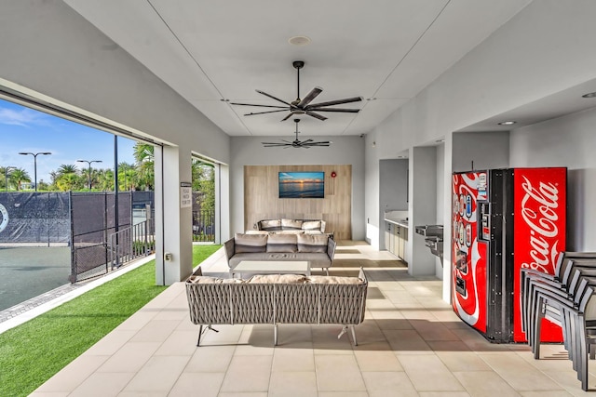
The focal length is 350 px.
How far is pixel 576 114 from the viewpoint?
135 inches

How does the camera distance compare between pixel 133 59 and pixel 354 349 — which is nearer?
pixel 354 349

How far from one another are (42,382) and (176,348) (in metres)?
1.06

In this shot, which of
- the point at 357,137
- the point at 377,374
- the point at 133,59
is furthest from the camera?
the point at 357,137

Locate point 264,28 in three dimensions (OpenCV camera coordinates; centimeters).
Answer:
(-32, -167, 342)

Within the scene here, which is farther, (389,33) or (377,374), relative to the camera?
(389,33)

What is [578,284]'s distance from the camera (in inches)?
110

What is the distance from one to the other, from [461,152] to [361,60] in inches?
67.4

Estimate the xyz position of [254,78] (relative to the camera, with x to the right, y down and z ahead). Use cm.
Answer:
(-62, -171, 498)

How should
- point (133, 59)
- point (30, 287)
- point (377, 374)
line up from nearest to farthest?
point (377, 374), point (133, 59), point (30, 287)

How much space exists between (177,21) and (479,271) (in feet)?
12.9

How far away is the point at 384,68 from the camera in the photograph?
4.60m

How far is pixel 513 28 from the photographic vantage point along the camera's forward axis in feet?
10.5

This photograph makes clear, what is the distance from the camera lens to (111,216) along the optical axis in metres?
7.34

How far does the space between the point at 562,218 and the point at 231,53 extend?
12.8ft

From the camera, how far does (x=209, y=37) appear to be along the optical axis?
3627 mm

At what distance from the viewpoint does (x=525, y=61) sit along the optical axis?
305cm

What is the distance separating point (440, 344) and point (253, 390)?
6.46 ft

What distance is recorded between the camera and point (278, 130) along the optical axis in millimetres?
9492

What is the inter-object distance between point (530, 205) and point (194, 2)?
3626 millimetres

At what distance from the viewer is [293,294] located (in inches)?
134

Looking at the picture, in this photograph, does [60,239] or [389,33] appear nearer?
[389,33]

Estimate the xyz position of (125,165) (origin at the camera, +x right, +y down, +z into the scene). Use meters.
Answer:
(-5.80, -1.13, 11.71)
